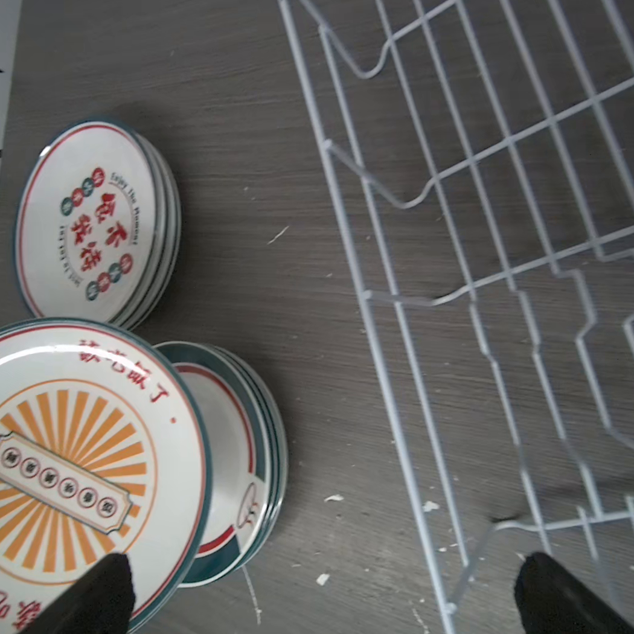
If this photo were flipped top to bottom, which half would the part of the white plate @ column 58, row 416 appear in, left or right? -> Left.
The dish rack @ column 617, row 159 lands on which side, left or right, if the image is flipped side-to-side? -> Left.
